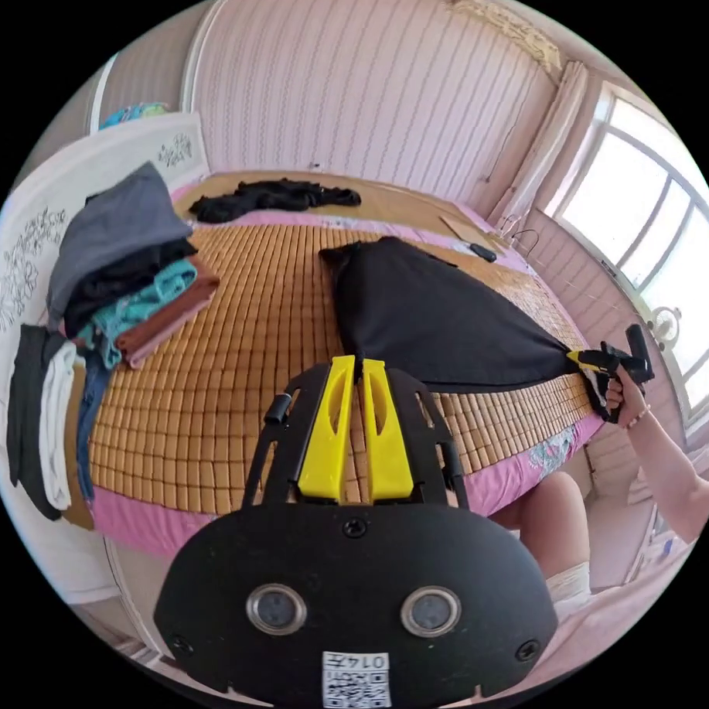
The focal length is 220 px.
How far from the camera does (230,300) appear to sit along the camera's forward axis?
1.661 feet

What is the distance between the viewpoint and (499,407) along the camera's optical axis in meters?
0.483

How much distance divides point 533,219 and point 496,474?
2512 mm

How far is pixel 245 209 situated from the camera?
789mm

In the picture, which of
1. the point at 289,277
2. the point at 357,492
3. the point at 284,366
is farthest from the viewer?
the point at 289,277

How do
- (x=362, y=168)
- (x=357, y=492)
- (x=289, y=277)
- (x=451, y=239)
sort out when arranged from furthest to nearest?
1. (x=362, y=168)
2. (x=451, y=239)
3. (x=289, y=277)
4. (x=357, y=492)

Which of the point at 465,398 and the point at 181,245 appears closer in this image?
the point at 181,245

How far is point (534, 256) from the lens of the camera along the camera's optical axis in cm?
160.9

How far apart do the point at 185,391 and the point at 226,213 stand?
0.807 m

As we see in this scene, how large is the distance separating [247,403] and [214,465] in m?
0.129

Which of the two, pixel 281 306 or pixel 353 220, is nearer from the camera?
pixel 281 306

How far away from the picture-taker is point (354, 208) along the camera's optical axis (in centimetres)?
102.8

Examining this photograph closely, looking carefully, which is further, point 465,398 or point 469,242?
point 469,242

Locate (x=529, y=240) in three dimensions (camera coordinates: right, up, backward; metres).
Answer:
(1.805, 1.193, -1.631)

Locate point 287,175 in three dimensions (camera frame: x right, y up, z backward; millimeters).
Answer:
(-523, 1354, -1283)

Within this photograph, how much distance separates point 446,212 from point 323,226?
3.851 ft

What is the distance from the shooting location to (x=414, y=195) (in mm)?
1461

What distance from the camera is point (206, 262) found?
575 millimetres

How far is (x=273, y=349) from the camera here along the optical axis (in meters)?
0.449

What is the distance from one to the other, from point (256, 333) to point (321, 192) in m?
0.974

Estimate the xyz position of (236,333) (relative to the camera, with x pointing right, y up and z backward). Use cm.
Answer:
(-26.8, 4.7, -45.1)

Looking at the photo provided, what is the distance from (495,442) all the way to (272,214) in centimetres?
117.1

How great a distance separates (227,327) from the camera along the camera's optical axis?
45.7 cm
